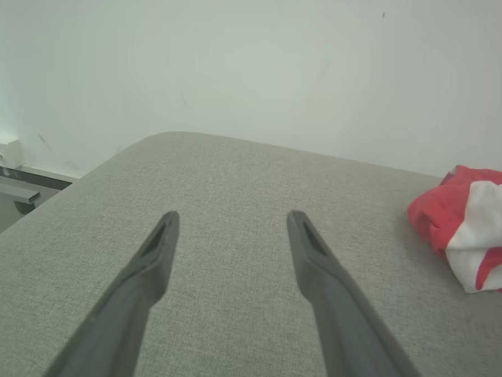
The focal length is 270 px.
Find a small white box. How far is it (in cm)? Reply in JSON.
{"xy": [4, 146], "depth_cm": 80.2}
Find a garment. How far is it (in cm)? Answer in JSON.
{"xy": [483, 218], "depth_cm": 21.6}
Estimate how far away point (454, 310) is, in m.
0.224
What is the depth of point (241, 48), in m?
0.584
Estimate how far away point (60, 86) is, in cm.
71.1
